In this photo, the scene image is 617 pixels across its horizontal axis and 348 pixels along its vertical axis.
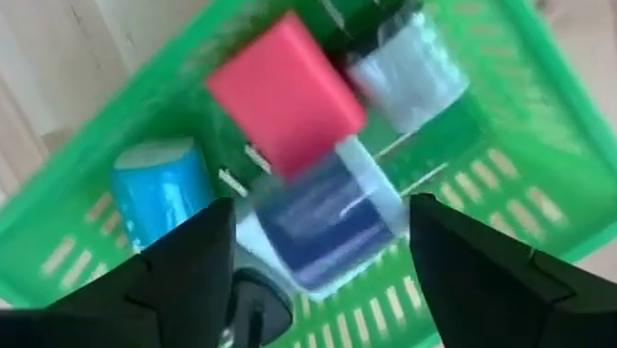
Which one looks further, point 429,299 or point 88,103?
point 88,103

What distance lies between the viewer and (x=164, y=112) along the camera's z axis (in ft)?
0.481

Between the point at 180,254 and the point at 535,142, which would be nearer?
the point at 180,254

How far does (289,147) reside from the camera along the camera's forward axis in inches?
4.86

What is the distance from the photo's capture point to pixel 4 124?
15.7cm

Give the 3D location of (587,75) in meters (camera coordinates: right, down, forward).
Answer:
(0.100, -0.036, 0.157)

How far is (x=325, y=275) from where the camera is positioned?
0.385 ft

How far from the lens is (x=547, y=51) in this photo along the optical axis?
9.6 centimetres

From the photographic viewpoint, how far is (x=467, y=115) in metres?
0.157

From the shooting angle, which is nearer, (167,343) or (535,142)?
(167,343)

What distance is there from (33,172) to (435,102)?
0.152m

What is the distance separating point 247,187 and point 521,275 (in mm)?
113

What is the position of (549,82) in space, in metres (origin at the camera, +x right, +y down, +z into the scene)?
(0.056, -0.021, 0.101)

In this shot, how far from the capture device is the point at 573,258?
0.125 metres

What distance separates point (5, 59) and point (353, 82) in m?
0.124

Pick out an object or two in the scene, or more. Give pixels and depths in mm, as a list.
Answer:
- green tray (533, 136): 131 mm
- red block (287, 90): 115 mm

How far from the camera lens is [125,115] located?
102 millimetres

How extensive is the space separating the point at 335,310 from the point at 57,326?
13.1cm
